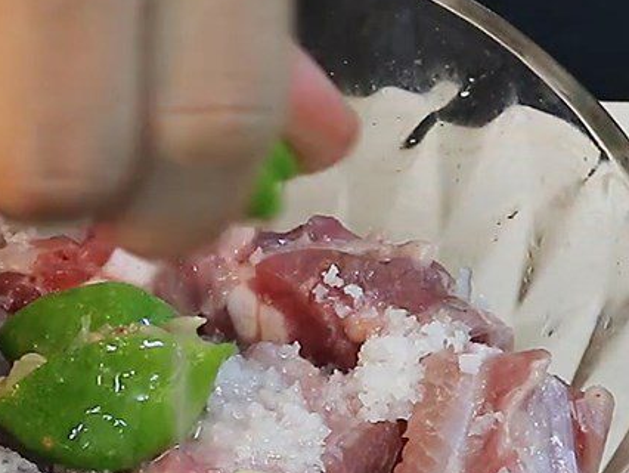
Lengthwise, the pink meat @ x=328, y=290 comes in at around 62 mm.
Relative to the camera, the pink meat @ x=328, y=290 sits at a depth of 412 mm.
